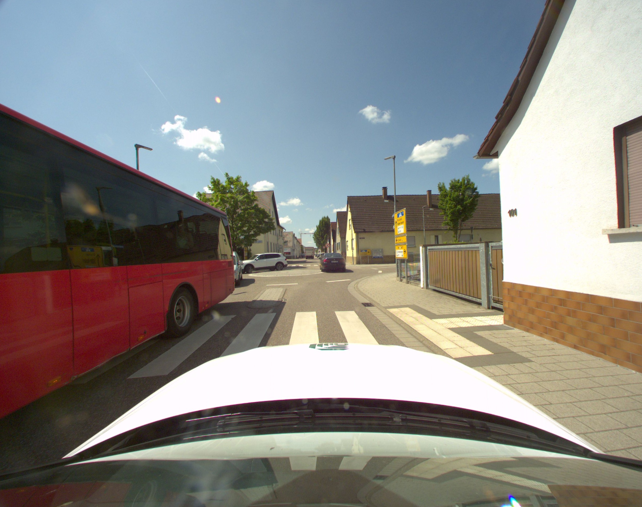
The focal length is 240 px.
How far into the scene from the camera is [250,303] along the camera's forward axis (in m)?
7.33

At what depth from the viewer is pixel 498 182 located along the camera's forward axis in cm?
465

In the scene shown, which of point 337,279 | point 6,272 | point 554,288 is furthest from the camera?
point 337,279

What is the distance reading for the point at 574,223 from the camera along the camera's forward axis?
338 centimetres

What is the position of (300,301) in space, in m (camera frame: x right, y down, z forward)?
(-0.77, 1.53, 7.47)

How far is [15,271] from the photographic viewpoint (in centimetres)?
206

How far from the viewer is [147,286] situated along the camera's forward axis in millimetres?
3692

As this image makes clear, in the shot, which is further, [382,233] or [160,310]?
[382,233]

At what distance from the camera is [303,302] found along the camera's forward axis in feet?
24.6

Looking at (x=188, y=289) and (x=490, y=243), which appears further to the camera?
(x=490, y=243)

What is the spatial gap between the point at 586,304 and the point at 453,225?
25.1 m

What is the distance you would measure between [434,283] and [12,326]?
9.31m

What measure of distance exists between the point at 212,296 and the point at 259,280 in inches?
318

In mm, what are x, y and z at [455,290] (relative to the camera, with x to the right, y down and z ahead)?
(3956, 1163, 7312)

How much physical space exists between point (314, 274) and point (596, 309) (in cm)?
1448

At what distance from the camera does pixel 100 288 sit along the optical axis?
287cm

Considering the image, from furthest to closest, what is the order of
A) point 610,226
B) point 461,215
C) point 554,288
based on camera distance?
point 461,215 → point 554,288 → point 610,226

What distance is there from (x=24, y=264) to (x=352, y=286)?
9.77 meters

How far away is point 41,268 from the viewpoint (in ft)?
7.31

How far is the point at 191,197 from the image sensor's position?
552 centimetres

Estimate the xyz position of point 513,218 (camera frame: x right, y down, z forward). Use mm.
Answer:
(3423, -599, 4369)

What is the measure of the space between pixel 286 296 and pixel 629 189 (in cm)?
792

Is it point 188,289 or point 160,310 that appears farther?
point 188,289
